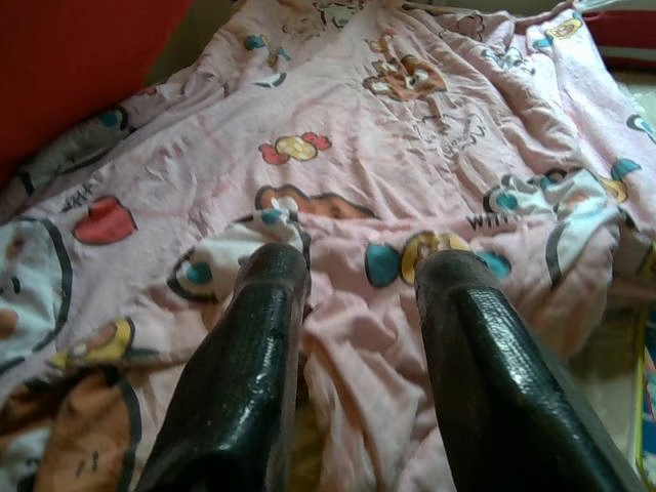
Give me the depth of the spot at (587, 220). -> 402 mm
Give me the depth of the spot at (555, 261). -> 381 mm
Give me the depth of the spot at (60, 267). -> 459 mm
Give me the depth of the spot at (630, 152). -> 689 mm
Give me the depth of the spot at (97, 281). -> 454 mm
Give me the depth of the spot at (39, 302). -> 431 mm
